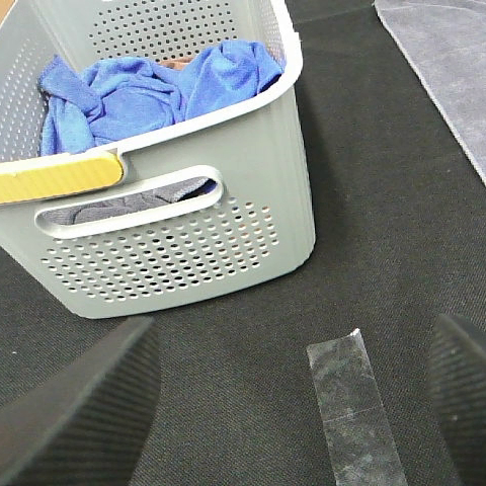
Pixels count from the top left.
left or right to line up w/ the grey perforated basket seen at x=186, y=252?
left
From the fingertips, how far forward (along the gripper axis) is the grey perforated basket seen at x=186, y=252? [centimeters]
23.9
